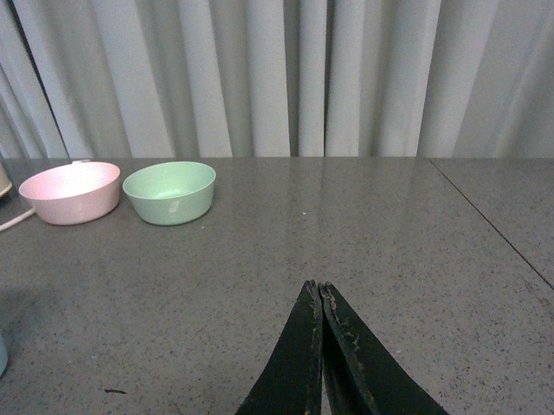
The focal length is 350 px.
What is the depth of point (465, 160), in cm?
61.6
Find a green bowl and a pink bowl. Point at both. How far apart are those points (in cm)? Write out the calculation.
Green bowl: at (168, 202), depth ≈ 40.5 cm
Pink bowl: at (62, 201), depth ≈ 40.9 cm
Offset across the image ≈ 12.9 cm
Depth offset = 40.9 - 40.5 = 0.4 cm
Distance = √(offset across the image² + depth offset²) = √(12.9² + 0.4²) = 12.9 cm
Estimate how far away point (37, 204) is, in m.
0.416
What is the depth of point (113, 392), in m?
0.245
